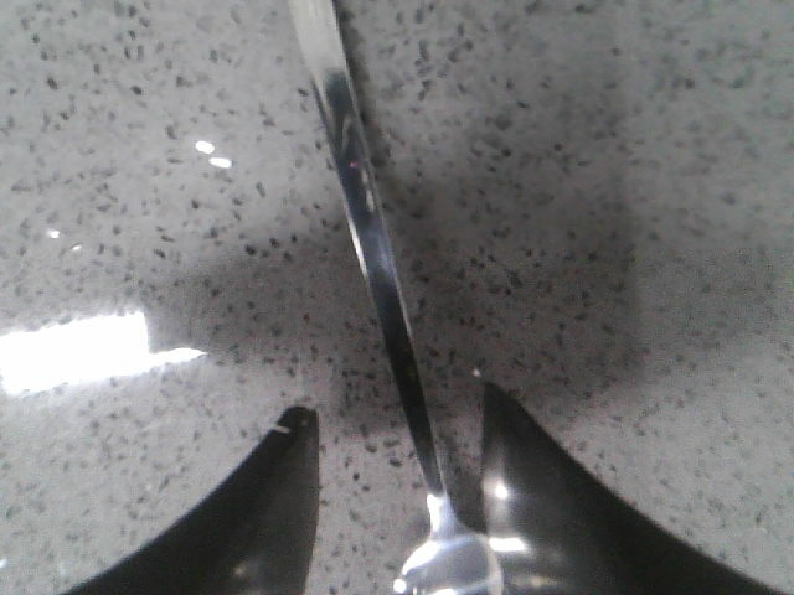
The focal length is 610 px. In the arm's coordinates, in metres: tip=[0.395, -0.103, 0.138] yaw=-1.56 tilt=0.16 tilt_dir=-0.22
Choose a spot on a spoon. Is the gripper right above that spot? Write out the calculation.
Spoon: at (455, 563)
Going straight down, the gripper lands at: (403, 396)
Offset right in the image ≈ 0.013 m
Offset up in the image ≈ -0.046 m
Image right, in the arm's axes = (cos(yaw), sin(yaw)) = (cos(-1.56), sin(-1.56)) = (0.011, -1.000)
Image up, in the arm's axes = (-sin(yaw), cos(yaw)) = (1.000, 0.011)
Move = offset right * image right + offset up * image up = 0.013 * (0.011, -1.000) + (-0.046) * (1.000, 0.011) = (-0.046, -0.014) m
Goal = tip + move = (0.395, -0.103) + (-0.046, -0.014) = (0.349, -0.117) m
Distance to move = sqrt((-0.046)^2 + (-0.014)^2) = 0.048 m
Lined up (within 0.02 m)? 0.048 >= 0.02, so no
